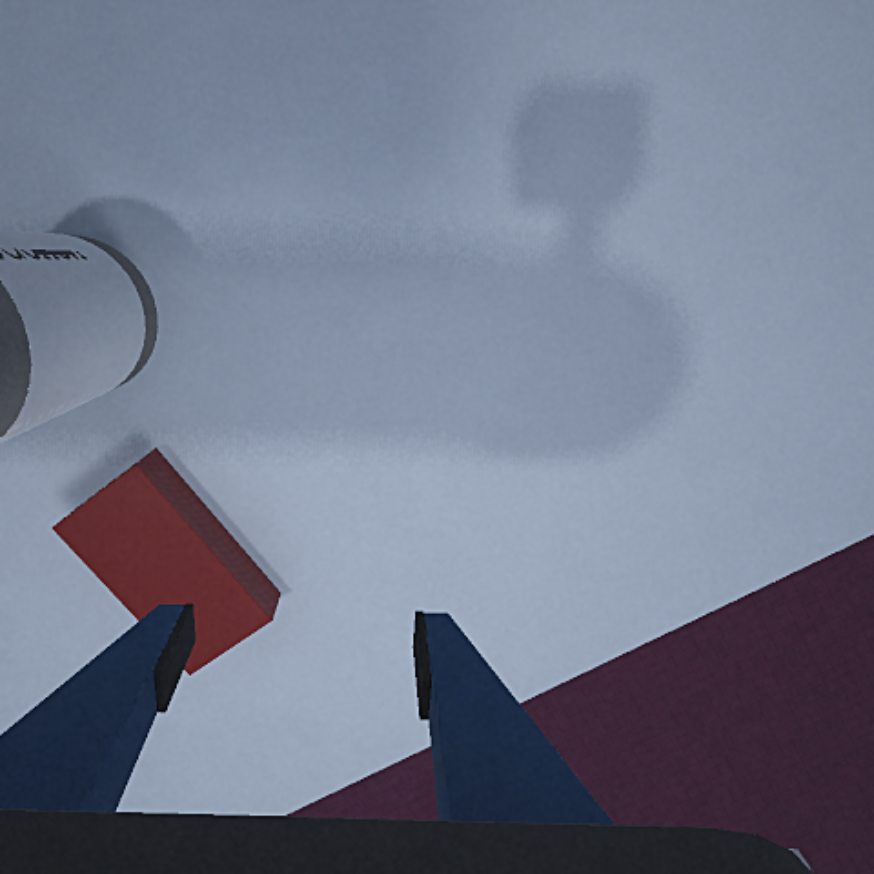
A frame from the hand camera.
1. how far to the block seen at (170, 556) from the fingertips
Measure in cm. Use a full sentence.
The distance separating the block seen at (170, 556) from the fingertips is 17.0 cm.
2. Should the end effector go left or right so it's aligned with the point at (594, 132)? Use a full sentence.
From the hand's current position, the point at (594, 132) is to the right.
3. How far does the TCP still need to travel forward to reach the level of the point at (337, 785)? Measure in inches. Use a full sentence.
Ignoring sideways offset, the point at (337, 785) is ahead of the fingertips along the tool axis by 6.0 in.
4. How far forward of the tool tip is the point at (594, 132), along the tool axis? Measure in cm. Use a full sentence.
The remaining forward travel before the fingers are even with the point at (594, 132) is 17.2 cm.
